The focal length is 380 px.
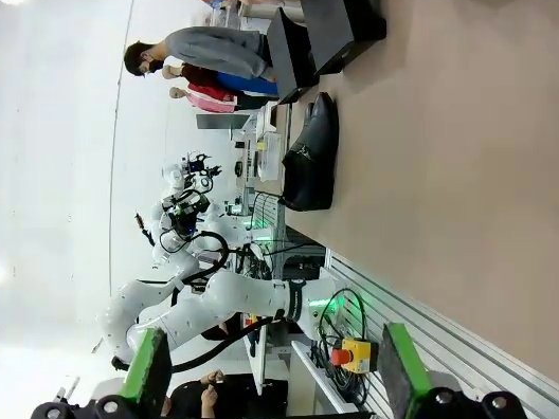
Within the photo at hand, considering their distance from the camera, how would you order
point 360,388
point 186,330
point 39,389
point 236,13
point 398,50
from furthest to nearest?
1. point 236,13
2. point 39,389
3. point 186,330
4. point 360,388
5. point 398,50

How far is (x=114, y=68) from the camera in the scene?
5002 millimetres

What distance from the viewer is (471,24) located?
373 millimetres

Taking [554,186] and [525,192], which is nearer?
[554,186]

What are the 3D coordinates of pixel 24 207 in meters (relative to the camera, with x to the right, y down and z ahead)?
(-3.492, -0.064, 4.462)

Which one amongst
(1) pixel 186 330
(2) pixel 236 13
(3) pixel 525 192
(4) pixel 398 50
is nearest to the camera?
(3) pixel 525 192

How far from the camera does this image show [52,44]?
15.225 feet

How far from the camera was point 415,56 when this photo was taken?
508 millimetres

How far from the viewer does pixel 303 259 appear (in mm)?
2234

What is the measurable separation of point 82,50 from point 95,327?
4.02 metres

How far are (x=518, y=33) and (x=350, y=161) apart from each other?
46.6cm

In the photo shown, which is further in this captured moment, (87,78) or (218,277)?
(87,78)

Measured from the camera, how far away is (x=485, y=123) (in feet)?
1.19

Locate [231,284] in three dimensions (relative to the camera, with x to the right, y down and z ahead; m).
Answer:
(-0.132, 0.205, 1.032)

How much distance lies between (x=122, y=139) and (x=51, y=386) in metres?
3.36

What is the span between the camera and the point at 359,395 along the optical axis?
89.4 centimetres

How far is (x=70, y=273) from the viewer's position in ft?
15.29

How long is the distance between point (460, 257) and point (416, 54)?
29.6cm

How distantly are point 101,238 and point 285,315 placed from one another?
4.50 m

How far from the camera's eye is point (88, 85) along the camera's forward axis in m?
4.85

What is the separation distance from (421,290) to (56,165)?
17.568 feet

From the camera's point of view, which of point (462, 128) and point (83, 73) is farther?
point (83, 73)

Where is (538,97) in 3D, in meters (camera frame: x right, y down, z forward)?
(0.237, -0.105, 0.284)
